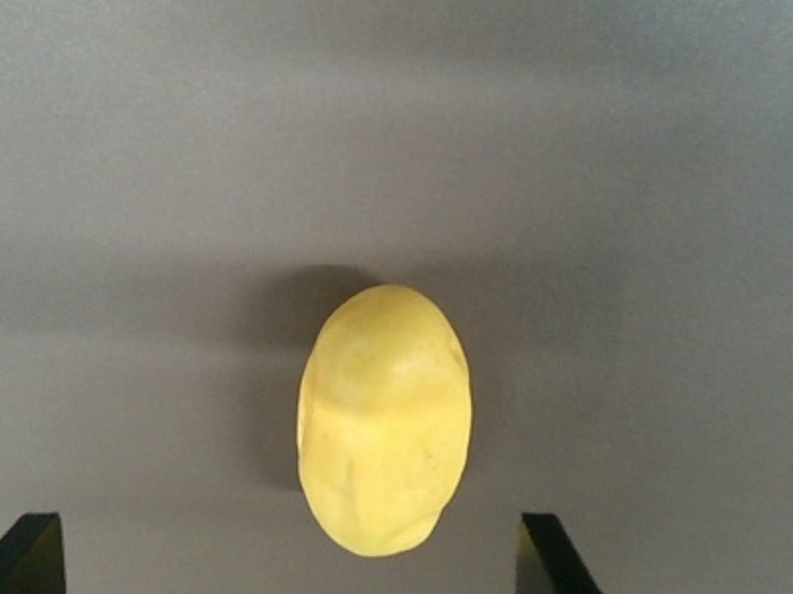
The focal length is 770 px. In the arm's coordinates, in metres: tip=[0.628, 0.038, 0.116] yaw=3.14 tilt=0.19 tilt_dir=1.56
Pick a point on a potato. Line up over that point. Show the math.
Potato: at (384, 418)
Where the gripper would land: (304, 430)
Error right in the image ≈ 0.023 m
Error up in the image ≈ 0.008 m
Image right, in the arm's axes = (cos(yaw), sin(yaw)) = (cos(3.14), sin(3.14)) = (-1.000, 0.002)
Image up, in the arm's axes = (-sin(yaw), cos(yaw)) = (-0.002, -1.000)
Move = error right × image right + error up × image up = 0.023 × (-1.000, 0.002) + 0.008 × (-0.002, -1.000) = (-0.023, -0.008) m
Target = tip + move = (0.628, 0.038) + (-0.023, -0.008) = (0.605, 0.030) m
Length of the move = √((-0.023)² + (-0.008)²) = 0.024 m
Lined up before moving (within 0.02 m)? 0.024 ≥ 0.02, so no
